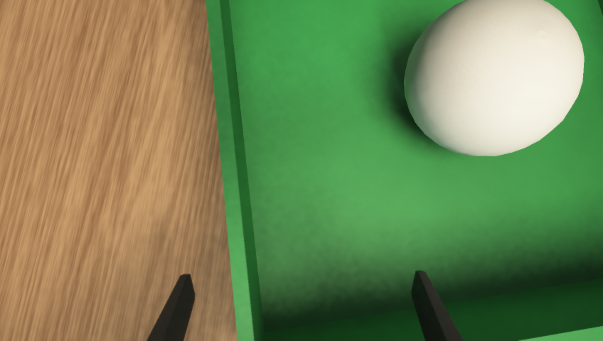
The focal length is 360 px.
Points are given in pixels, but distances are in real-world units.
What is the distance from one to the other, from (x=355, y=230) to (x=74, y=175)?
0.444 feet

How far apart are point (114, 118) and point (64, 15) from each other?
0.062 meters

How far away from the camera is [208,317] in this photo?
16.0 cm

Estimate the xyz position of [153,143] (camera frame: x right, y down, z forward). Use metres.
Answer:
(-0.072, -0.013, 0.173)

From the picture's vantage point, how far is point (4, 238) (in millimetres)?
160

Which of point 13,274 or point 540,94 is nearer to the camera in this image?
point 540,94

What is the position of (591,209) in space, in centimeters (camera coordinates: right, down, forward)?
(14.7, 2.0, 18.1)

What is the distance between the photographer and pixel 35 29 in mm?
180

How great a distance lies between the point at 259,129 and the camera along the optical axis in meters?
0.176

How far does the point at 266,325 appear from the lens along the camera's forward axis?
0.521 ft

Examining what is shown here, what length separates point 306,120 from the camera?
0.178 meters

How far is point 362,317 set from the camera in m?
0.161

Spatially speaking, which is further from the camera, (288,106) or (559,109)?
(288,106)

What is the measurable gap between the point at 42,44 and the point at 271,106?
0.119 m

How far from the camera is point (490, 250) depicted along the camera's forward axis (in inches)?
6.80

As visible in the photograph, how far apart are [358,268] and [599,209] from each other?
0.128m

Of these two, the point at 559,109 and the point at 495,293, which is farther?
the point at 495,293
